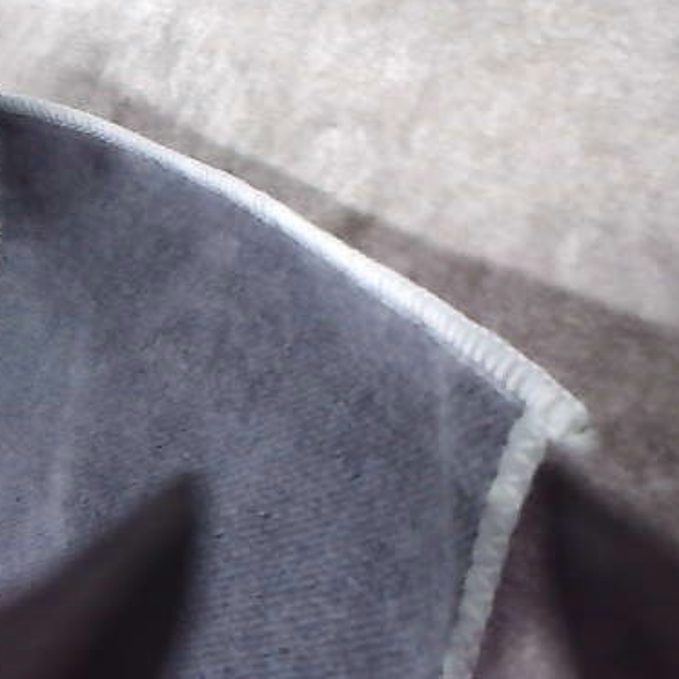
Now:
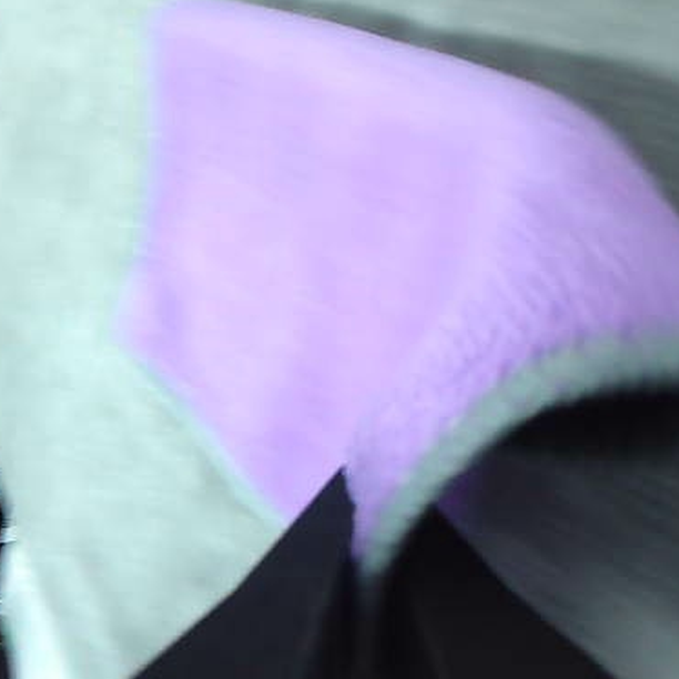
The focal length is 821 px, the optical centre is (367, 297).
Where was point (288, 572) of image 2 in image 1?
on the gripper
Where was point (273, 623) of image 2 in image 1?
on the gripper
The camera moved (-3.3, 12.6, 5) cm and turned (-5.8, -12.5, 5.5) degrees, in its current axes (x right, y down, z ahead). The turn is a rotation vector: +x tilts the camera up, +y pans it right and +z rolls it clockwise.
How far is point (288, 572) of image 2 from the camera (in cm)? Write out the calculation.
In image 1: it moves with the camera, so can't triangulate
Depth ≈ 9.1 cm
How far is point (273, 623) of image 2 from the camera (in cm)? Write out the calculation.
In image 1: it moves with the camera, so can't triangulate
Depth ≈ 8.0 cm
